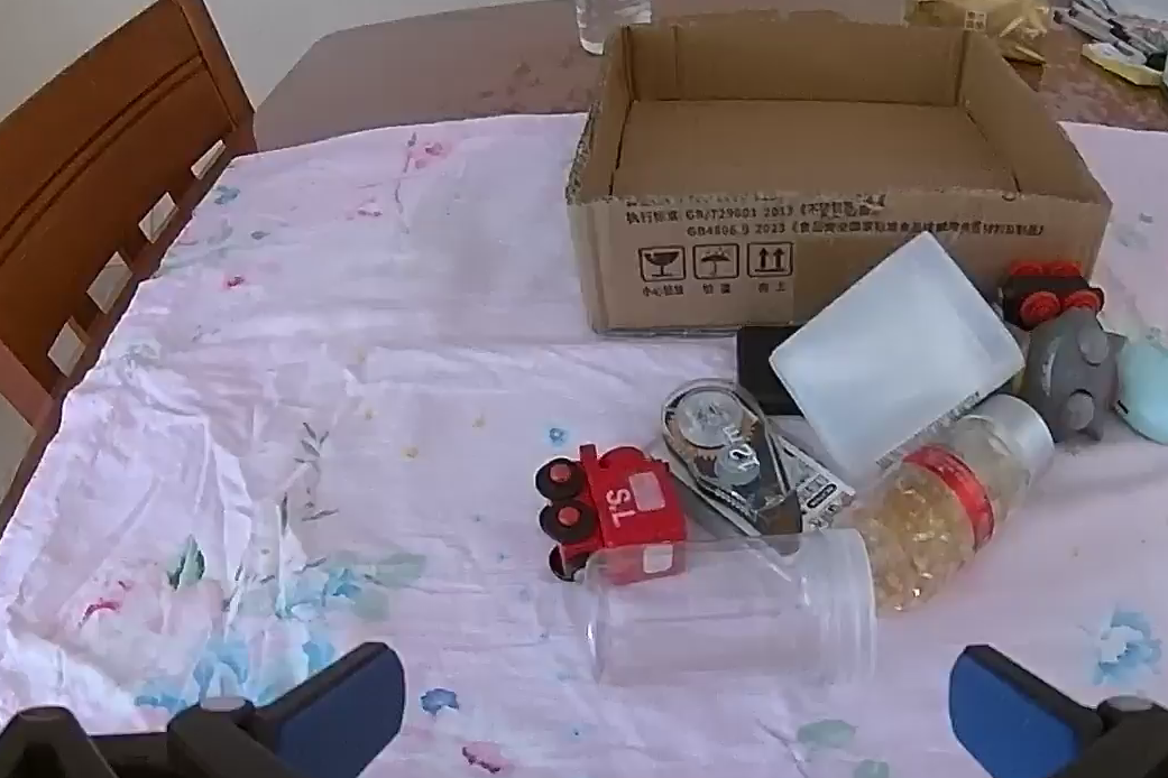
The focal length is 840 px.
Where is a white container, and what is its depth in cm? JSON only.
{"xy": [909, 351], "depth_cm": 31.0}
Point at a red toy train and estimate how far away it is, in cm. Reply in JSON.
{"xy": [616, 497], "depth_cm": 30.5}
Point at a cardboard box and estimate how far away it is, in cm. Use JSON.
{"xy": [753, 164], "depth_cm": 48.7}
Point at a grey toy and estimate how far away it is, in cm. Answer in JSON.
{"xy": [1070, 355], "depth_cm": 32.3}
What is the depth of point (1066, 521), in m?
0.32
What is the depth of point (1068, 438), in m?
0.34
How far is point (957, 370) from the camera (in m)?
0.30
